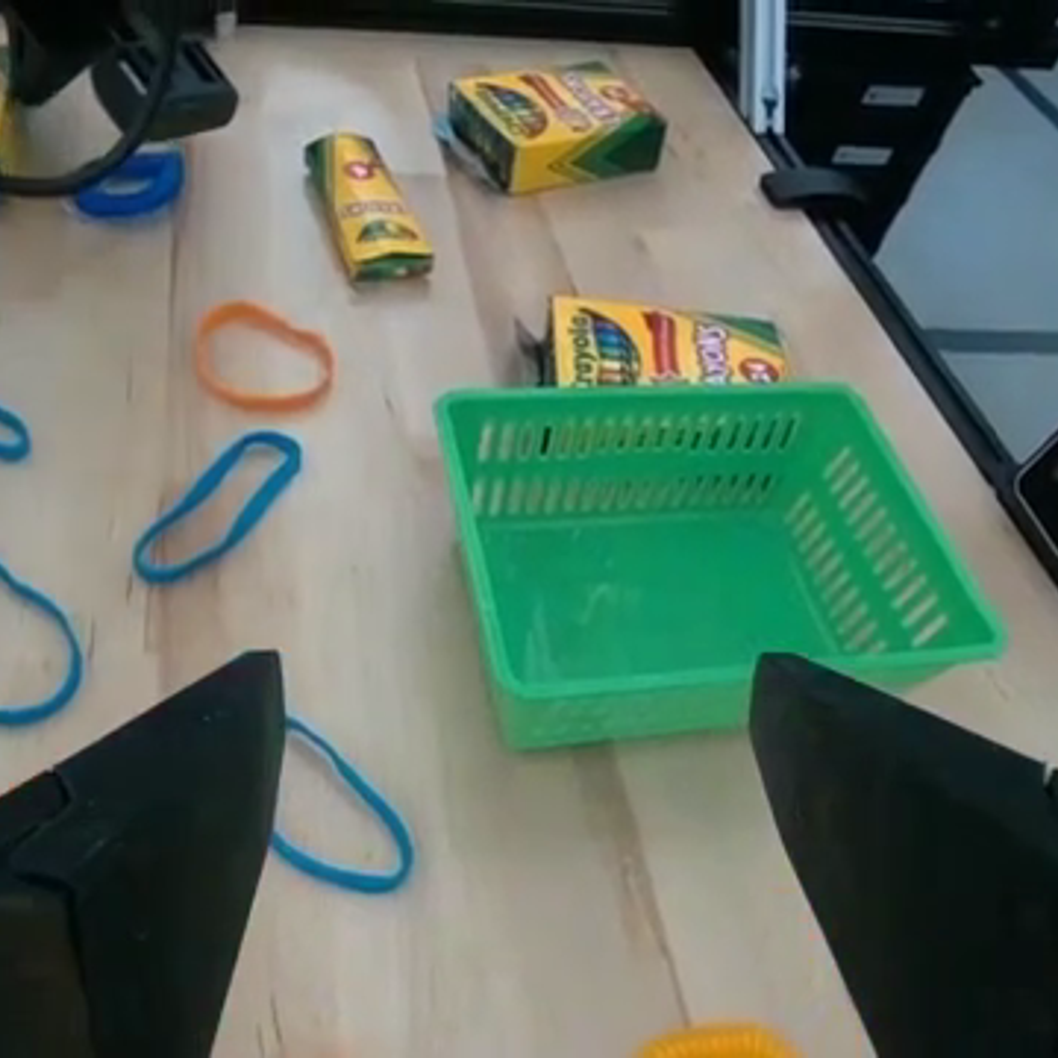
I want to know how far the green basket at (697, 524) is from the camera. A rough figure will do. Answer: About 36 cm
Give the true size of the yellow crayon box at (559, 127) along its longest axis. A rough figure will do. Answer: About 11 cm
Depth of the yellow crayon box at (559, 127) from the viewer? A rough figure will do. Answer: About 49 cm
